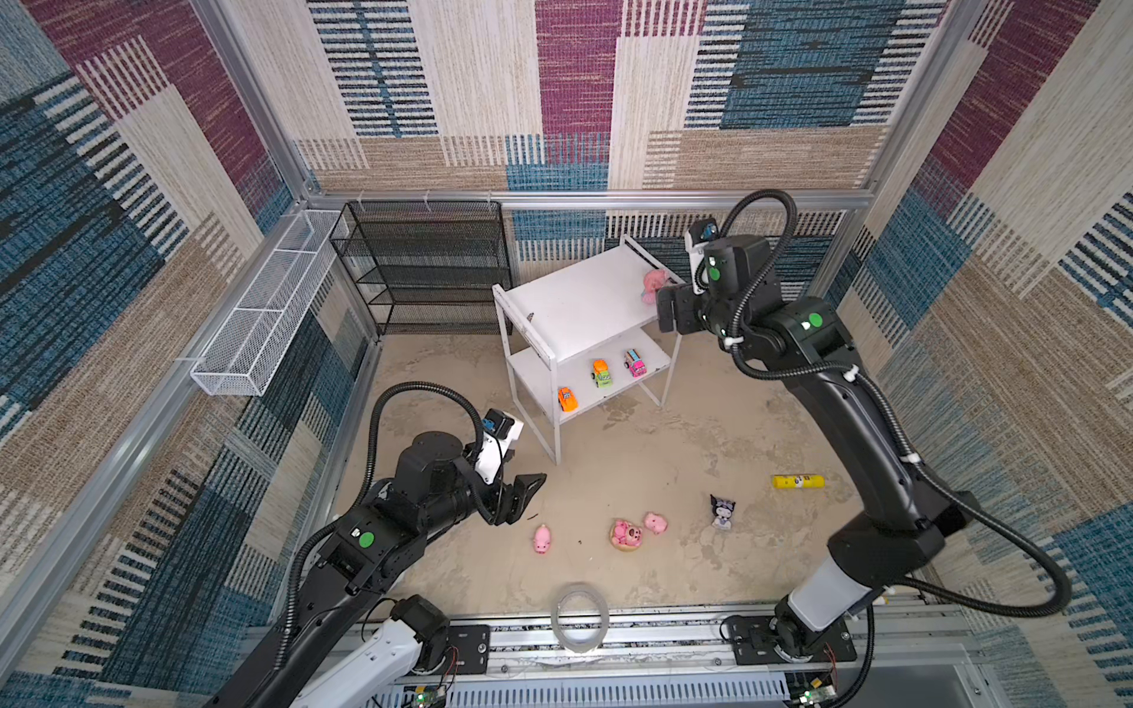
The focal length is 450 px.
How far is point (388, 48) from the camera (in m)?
0.753
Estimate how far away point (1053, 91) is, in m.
0.607
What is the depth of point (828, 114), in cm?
85.6
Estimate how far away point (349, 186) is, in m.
0.947
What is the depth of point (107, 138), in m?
0.553
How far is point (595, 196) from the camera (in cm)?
98.6
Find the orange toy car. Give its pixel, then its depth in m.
(568, 401), 0.845 m
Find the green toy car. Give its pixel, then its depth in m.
(600, 373), 0.884 m
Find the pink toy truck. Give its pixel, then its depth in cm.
(635, 366), 89.9 cm
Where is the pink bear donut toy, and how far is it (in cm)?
(625, 536), 83.7 cm
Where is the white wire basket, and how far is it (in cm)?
(242, 355), 72.0 cm
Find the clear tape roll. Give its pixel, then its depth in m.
(573, 646), 0.725 m
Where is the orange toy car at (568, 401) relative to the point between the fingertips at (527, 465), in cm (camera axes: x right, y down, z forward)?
6.1, -8.7, 15.7
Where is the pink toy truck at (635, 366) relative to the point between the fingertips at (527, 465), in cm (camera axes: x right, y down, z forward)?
19.6, -15.3, 21.0
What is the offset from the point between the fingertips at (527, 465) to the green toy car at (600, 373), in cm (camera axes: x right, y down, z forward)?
12.4, -13.9, 19.6
